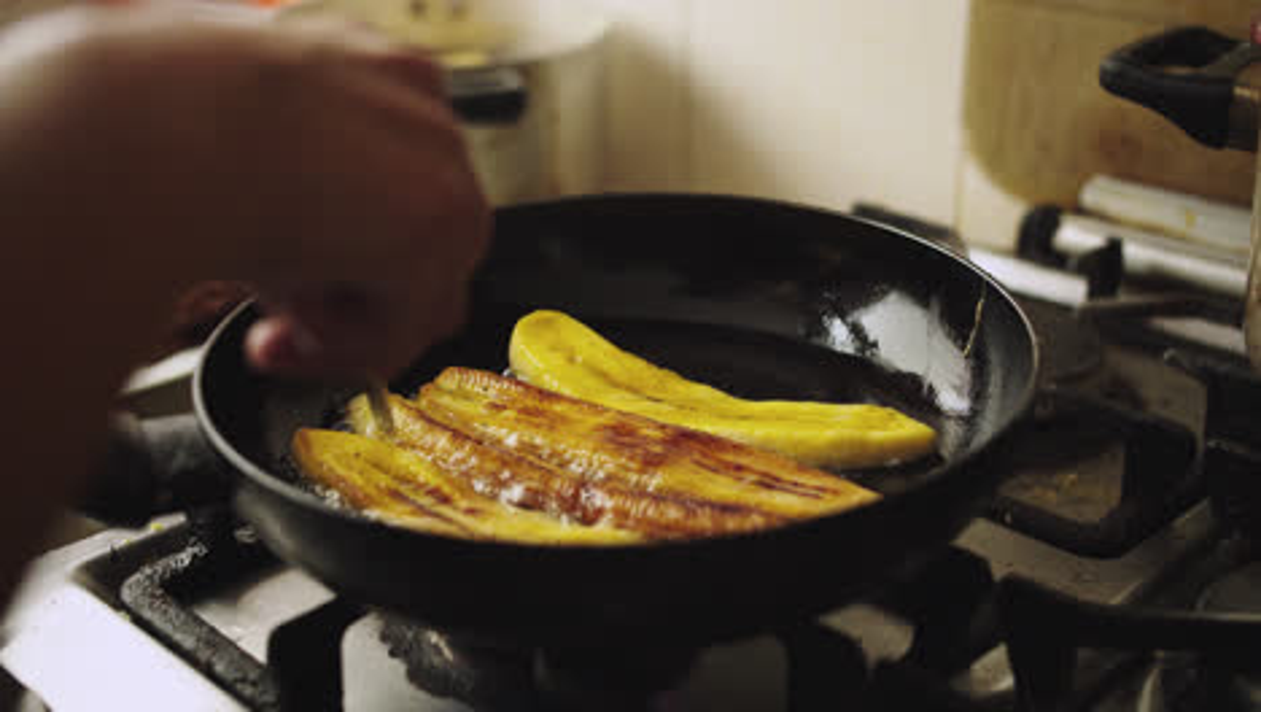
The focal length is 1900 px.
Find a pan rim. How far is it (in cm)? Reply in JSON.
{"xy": [629, 548], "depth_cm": 51.8}
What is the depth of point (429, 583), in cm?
53.2
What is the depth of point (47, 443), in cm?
45.3
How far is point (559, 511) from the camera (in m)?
0.63
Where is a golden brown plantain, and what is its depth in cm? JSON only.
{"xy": [629, 446], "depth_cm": 65.3}
